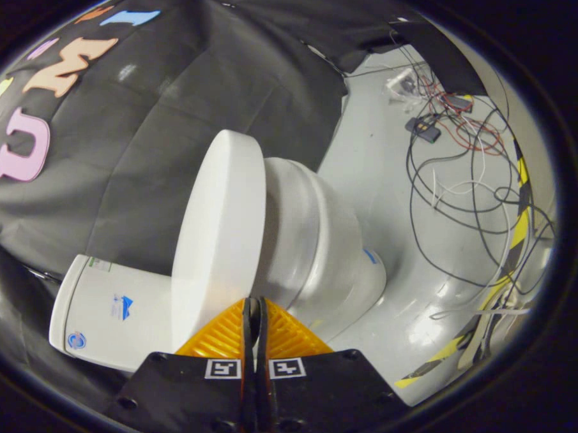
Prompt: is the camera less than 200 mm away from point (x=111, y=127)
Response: no

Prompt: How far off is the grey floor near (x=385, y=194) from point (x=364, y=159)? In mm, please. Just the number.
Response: 179

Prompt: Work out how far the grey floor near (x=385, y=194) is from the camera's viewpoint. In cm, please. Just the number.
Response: 55.6

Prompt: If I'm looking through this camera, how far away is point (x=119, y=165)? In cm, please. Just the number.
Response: 48.0

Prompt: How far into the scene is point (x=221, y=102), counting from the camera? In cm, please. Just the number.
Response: 59.6

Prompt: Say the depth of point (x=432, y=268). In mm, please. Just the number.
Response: 381

